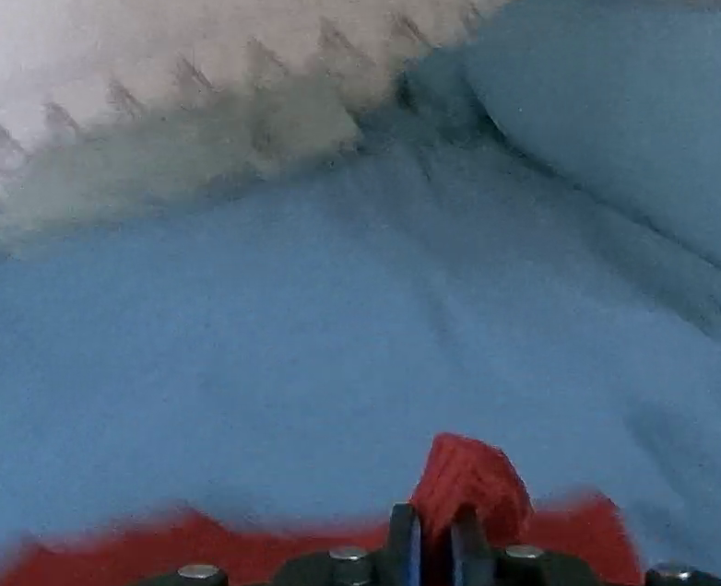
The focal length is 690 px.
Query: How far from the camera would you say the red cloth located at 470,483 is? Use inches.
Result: 5.3 in
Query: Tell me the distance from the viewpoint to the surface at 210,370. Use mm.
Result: 494 mm
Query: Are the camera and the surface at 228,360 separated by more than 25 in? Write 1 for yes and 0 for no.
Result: 0
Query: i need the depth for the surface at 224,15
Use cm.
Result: 139.0 cm
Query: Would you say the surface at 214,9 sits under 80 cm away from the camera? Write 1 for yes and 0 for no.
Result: 0
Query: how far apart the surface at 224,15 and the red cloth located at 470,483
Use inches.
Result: 57.0 in
